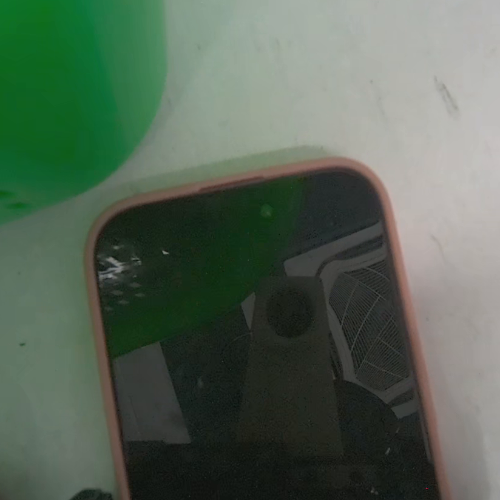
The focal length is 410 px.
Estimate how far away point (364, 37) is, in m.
0.12
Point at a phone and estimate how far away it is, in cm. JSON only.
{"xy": [266, 383], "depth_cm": 9.8}
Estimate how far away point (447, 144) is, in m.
0.11
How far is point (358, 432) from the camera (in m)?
0.10
